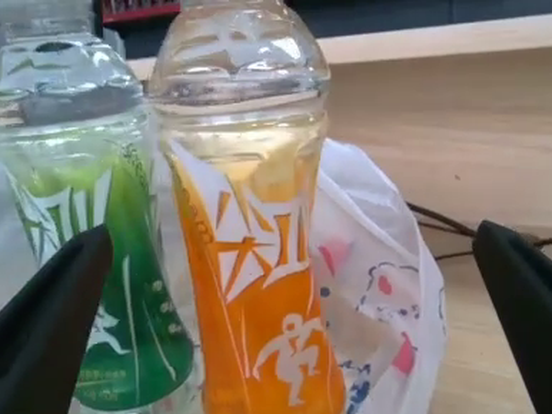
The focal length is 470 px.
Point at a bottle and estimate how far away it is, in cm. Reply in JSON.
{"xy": [65, 112], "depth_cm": 18.3}
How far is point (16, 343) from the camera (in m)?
0.085
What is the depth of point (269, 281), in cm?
17.4
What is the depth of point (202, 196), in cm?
16.0
